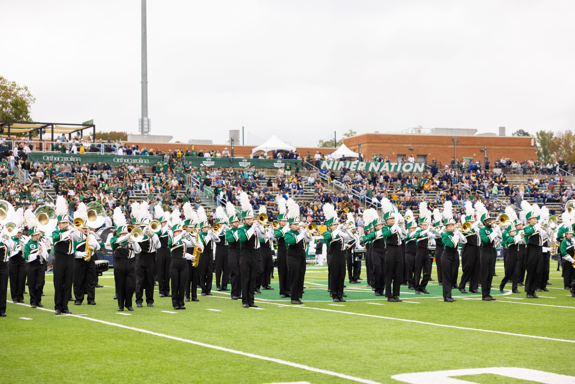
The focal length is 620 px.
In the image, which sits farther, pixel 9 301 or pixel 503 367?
pixel 9 301

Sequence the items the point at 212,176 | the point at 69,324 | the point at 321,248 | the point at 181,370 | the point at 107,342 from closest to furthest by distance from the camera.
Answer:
the point at 181,370 < the point at 107,342 < the point at 69,324 < the point at 321,248 < the point at 212,176

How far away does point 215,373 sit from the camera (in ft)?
20.6

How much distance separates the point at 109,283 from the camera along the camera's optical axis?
18.0m

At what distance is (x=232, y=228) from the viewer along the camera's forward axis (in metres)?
12.5

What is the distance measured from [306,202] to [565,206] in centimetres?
1756

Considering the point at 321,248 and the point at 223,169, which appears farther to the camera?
the point at 223,169

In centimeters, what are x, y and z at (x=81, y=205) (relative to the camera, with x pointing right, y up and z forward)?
(-398, -27, 1203)

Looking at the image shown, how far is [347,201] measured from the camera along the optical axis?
31.9 metres

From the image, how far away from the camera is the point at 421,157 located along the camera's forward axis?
50.3m

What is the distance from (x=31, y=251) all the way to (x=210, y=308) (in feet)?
12.8

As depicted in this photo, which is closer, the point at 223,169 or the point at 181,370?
the point at 181,370

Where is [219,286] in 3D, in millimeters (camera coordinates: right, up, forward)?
(-1707, -2368, 15508)

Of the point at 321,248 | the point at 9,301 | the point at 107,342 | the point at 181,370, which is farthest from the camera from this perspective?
the point at 321,248

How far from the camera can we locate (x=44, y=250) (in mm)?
12789

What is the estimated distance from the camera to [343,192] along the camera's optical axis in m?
33.1

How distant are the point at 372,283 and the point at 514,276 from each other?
3412 millimetres

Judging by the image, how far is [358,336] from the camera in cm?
846

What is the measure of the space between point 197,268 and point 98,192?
15148 millimetres

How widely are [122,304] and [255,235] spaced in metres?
2.74

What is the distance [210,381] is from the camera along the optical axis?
5.97 m

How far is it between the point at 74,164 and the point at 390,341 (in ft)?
83.4

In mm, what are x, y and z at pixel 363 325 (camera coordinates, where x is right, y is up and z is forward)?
(1152, -2031, 9469)
